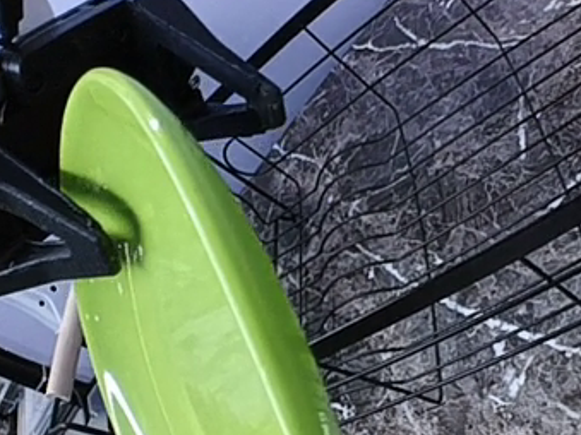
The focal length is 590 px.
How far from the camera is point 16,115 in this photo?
20.0 centimetres

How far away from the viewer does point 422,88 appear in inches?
22.05

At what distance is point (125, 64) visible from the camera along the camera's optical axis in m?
0.22

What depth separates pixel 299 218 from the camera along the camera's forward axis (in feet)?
2.02

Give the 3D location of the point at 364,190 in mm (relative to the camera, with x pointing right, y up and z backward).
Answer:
(69, 25, -551)

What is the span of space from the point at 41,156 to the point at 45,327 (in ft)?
2.15

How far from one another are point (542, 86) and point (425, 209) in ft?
0.46

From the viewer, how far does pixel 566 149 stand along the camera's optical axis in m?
0.39

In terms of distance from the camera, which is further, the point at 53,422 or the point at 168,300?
the point at 53,422

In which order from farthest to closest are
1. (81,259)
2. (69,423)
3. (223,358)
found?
(69,423), (81,259), (223,358)

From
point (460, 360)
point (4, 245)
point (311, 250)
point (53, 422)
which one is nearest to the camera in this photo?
point (4, 245)

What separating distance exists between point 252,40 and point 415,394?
1.648 feet

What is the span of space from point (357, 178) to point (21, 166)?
17.35 inches

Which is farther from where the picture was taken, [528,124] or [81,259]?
[528,124]

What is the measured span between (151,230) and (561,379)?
272mm

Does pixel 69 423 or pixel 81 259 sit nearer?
pixel 81 259

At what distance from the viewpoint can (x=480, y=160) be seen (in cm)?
45.0

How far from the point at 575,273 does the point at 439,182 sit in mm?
165

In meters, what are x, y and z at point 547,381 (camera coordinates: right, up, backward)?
(0.152, -0.097, -0.316)

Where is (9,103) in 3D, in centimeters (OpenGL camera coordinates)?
(-10.4, 4.2, -19.8)

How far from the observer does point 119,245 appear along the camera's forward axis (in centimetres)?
15.8

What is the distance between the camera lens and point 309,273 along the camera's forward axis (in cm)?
55.6

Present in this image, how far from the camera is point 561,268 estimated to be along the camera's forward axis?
34.6 centimetres
